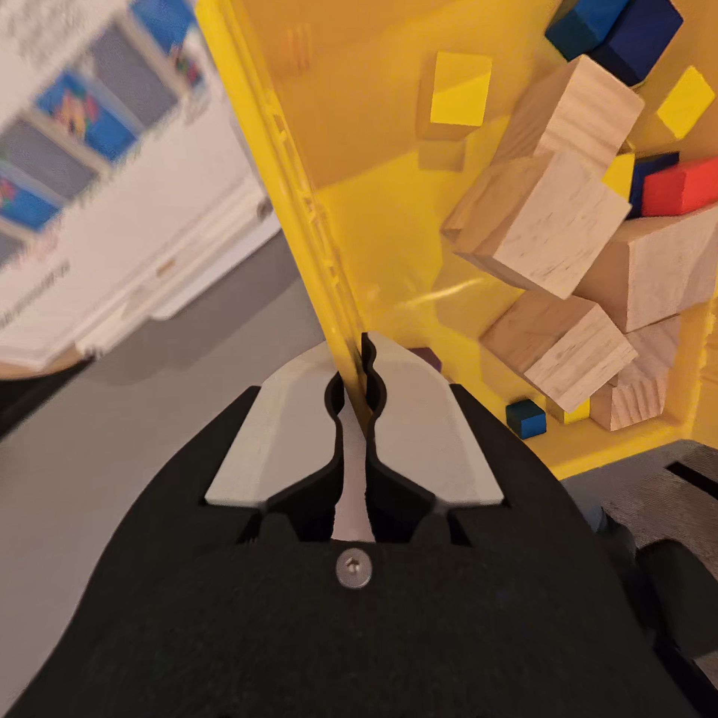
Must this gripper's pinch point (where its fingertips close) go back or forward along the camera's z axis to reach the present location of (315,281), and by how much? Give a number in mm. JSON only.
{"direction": "back", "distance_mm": 53}

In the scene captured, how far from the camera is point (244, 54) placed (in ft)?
0.263

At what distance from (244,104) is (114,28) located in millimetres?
144

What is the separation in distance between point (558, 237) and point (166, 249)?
0.843 ft

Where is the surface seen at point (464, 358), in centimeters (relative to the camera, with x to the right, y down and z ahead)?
(7.2, 0.0, 20.7)

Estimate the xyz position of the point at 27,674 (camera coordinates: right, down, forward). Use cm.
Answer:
(-59.5, 56.6, 54.0)

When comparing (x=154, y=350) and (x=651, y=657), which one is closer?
(x=651, y=657)

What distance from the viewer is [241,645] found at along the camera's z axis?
0.041m

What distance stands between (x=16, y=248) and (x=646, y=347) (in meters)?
0.388

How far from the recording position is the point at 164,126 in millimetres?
179

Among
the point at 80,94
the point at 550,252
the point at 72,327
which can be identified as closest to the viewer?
the point at 550,252

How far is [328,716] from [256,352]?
38.1cm

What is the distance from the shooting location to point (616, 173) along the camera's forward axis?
0.153m

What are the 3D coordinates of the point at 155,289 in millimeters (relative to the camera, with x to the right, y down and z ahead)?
(-164, -56, 243)

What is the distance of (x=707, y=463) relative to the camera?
3.762 feet

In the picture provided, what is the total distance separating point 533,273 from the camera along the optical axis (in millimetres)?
125

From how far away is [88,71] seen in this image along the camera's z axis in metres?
0.148

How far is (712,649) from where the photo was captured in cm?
45.7

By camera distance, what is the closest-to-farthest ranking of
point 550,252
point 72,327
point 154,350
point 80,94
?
point 550,252 < point 80,94 < point 72,327 < point 154,350

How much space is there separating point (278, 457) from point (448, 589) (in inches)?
1.71

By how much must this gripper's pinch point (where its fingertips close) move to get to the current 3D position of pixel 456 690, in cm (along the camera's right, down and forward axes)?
(1.4, 5.1, -10.6)

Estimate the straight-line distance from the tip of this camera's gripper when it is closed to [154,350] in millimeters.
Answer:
364

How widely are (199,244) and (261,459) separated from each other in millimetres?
224

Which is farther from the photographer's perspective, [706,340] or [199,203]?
[199,203]

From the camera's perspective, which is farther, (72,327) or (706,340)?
(72,327)

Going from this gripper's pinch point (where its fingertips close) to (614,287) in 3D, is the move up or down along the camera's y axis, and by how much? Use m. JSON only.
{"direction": "up", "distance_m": 0.028}

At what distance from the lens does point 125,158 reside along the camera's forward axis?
0.594ft
